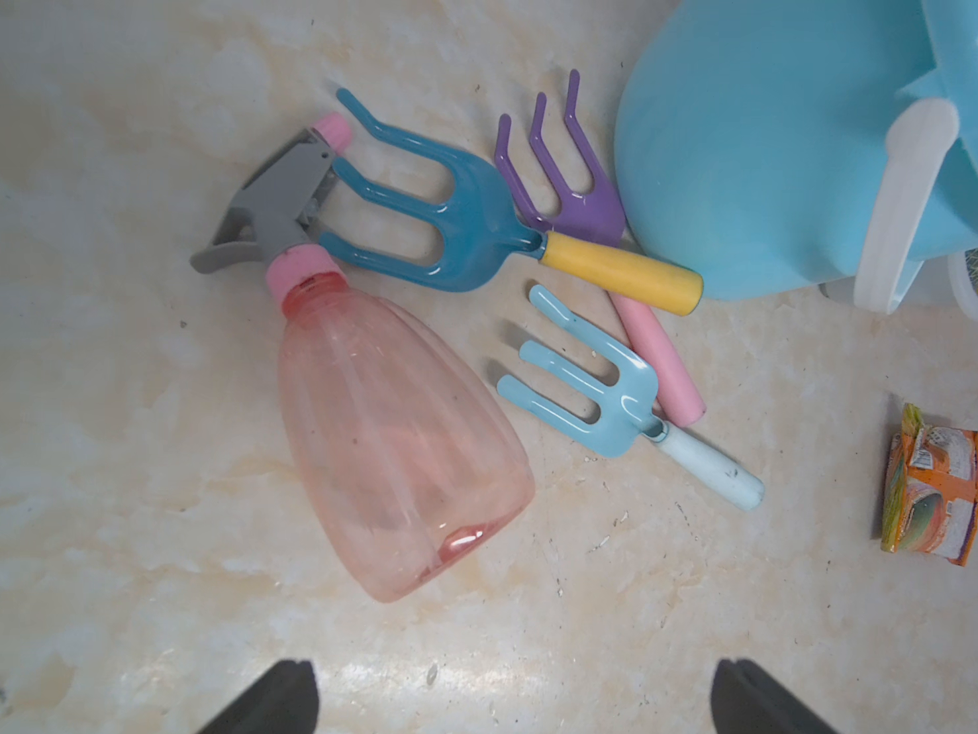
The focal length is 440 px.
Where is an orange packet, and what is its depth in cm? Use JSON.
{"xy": [929, 488], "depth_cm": 40.5}
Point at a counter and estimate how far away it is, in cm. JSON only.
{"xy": [56, 411], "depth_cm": 17.3}
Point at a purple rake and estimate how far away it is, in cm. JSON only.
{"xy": [569, 200], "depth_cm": 27.0}
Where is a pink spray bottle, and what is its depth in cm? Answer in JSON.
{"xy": [392, 441], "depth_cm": 15.5}
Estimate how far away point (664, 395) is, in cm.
29.1
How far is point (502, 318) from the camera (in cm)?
25.9
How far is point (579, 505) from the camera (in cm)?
27.9
